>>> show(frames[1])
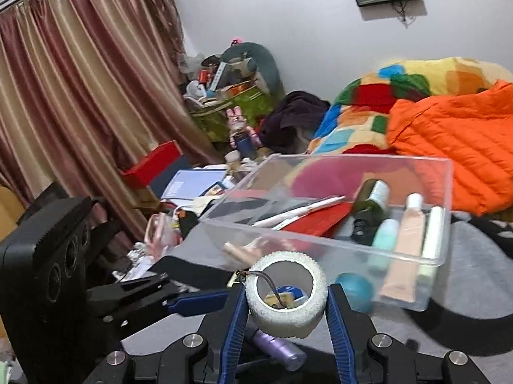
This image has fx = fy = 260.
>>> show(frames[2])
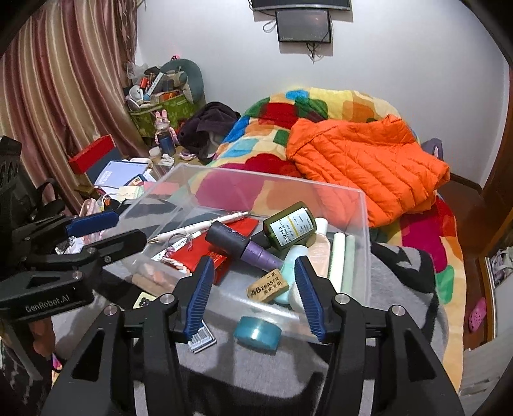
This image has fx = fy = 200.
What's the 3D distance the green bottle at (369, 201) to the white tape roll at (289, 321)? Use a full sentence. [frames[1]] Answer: Between the green bottle at (369, 201) and the white tape roll at (289, 321), the distance is 0.213 metres.
